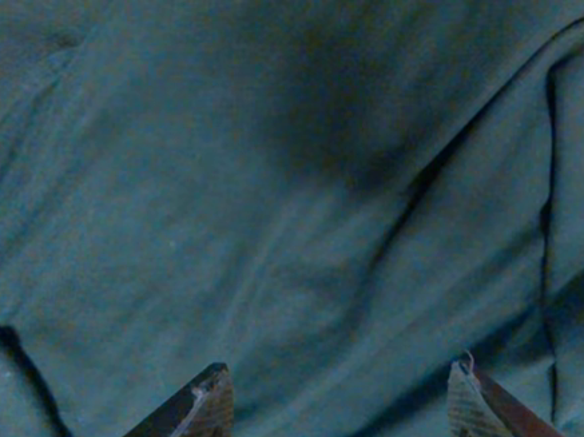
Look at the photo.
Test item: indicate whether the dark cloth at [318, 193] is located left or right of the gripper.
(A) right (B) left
B

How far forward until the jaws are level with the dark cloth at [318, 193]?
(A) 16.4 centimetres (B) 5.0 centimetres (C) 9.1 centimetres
A

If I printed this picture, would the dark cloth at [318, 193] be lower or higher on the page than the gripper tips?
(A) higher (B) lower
A

